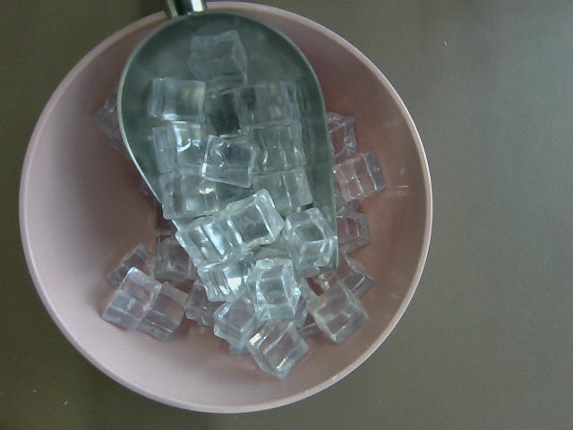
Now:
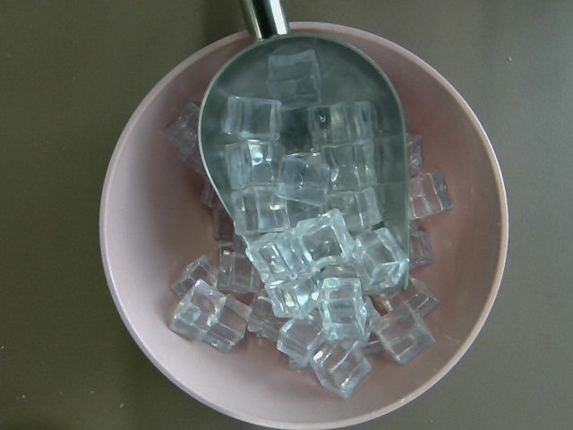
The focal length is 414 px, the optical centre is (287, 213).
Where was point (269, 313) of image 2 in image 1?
[205, 299]
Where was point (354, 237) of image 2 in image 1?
[284, 218]
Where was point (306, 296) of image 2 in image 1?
[238, 278]
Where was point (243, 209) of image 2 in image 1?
[171, 192]
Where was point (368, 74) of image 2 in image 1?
[289, 53]
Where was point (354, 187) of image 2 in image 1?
[282, 168]
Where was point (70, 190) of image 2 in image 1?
[4, 183]
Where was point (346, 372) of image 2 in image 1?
[283, 353]
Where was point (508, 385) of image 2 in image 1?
[453, 363]
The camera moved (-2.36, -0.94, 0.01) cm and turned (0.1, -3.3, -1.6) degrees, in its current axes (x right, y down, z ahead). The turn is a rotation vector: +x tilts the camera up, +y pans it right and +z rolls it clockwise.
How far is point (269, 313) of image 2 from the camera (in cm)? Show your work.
Match in image 1: (205, 299)
Lens distortion: small
Without the rotation = (205, 299) rotated by (-0.1, 3.3, 1.6) degrees = (227, 297)
Shift in x = 227 - 269 = -42 px
Pixels from centre = 227 - 287 = -60 px
Depth = (focal length * move right - pixels from centre * move ahead) / shift = (414 * (-2.36) - (-60) * 0.01) / (-42) = (-977.04 - (-0.6)) / (-42) = -976.44 / (-42) = 23.2 cm
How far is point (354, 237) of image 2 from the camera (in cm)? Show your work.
Match in image 1: (284, 218)
Lens distortion: small
Without the rotation = (284, 218) rotated by (-0.1, 3.3, 1.6) degrees = (308, 219)
Shift in x = 308 - 354 = -46 px
Pixels from centre = 308 - 287 = 21 px
Depth = (focal length * move right - pixels from centre * move ahead) / shift = (414 * (-2.36) - 21 * 0.01) / (-46) = (-977.04 - 0.21) / (-46) = -977.25 / (-46) = 21.2 cm
